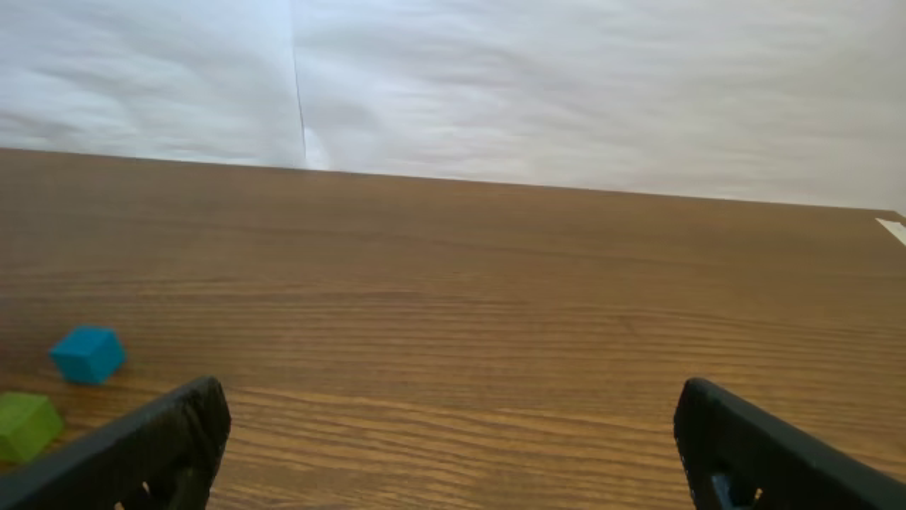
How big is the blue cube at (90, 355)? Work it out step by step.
Real size ≈ 4.1 cm
Endpoints: (70, 331), (108, 377)
Apparent size = √((108 − 70)² + (377 − 331)²) = 60 px
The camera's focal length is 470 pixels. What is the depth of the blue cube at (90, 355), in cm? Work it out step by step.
Depth = focal length × real size / apparent size = 470 × 4.1 / 60 = 32.1 cm
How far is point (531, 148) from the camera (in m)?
0.603
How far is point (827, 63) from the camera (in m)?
0.524
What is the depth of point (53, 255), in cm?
43.9
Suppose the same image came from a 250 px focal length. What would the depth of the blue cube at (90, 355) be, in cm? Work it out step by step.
Depth = focal length × real size / apparent size = 250 × 4.1 / 60 = 17.1 cm
